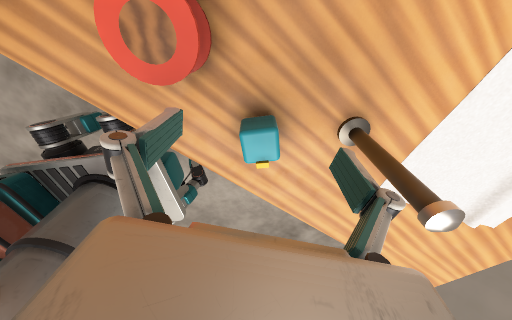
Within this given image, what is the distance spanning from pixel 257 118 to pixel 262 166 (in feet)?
0.175

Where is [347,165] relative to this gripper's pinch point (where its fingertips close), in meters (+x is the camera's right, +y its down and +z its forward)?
(0.070, 0.022, -0.018)

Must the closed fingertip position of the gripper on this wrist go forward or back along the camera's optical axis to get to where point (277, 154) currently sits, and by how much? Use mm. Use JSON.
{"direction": "forward", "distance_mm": 26}

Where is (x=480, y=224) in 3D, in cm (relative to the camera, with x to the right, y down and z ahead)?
(39.1, 11.2, 32.8)

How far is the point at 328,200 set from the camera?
29.2 cm

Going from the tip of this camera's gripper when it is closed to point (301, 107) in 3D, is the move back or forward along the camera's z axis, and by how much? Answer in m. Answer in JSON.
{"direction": "forward", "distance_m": 0.039}

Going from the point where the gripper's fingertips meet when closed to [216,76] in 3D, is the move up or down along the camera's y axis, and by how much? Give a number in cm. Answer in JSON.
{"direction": "up", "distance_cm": 6.8}

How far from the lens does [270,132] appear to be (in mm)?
183

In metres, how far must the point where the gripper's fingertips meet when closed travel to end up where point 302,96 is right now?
0.076

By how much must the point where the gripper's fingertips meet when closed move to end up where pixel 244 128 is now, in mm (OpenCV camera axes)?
(-16, -14, 18)

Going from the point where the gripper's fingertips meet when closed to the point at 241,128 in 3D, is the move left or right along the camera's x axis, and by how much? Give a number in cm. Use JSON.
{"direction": "left", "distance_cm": 2.0}

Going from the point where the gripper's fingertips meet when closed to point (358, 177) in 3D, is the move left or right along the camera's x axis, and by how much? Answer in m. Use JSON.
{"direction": "right", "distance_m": 0.070}

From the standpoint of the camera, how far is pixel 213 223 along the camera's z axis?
155.8cm

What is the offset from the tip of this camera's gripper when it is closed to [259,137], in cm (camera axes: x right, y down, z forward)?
(-0.1, -0.5, 1.5)

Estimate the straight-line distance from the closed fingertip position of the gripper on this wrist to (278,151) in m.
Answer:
0.032

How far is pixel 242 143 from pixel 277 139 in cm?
3.5

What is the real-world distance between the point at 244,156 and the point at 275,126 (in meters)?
0.045

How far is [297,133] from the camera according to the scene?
0.228m

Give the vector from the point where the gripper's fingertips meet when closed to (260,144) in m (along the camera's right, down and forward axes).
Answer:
(0.000, 0.002, 0.019)

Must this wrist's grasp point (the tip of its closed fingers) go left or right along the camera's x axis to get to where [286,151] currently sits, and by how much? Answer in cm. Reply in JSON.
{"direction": "right", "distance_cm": 3.4}
